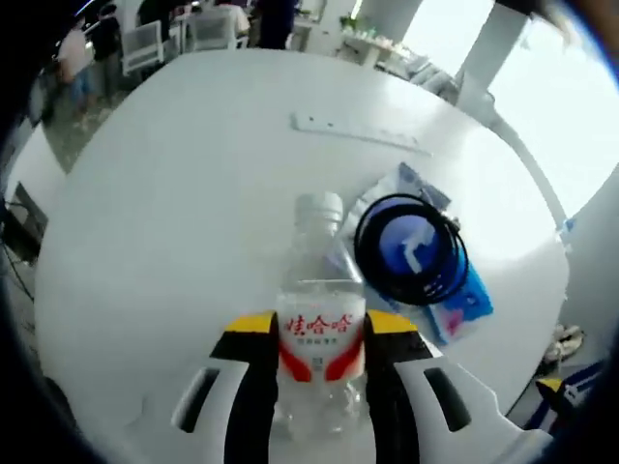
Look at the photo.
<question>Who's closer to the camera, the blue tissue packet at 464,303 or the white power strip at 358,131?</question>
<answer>the blue tissue packet</answer>
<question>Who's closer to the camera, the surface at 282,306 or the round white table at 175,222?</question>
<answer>the surface at 282,306</answer>
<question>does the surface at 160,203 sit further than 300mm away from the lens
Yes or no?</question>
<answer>no</answer>
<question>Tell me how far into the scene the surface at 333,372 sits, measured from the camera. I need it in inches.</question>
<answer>3.4in</answer>
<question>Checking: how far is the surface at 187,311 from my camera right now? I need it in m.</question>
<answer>0.139m</answer>
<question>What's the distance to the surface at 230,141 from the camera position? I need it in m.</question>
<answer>0.248m</answer>
